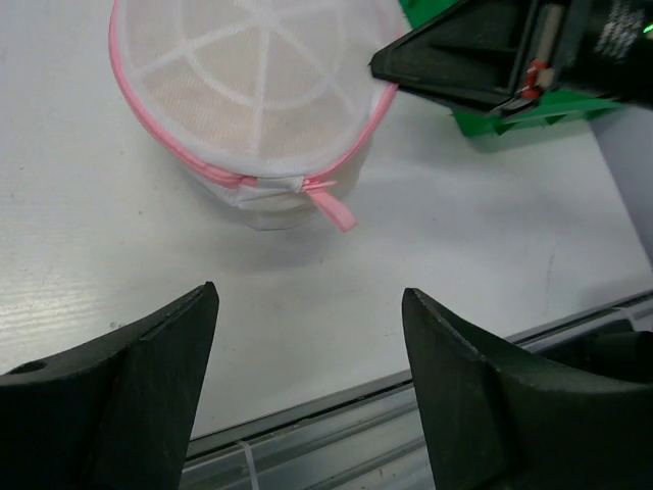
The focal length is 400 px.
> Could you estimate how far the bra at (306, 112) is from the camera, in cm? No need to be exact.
22 cm.
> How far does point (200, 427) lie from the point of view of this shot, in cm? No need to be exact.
27 cm from the camera.
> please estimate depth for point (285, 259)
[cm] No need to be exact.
34 cm, roughly.
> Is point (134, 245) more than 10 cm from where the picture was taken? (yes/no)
Yes
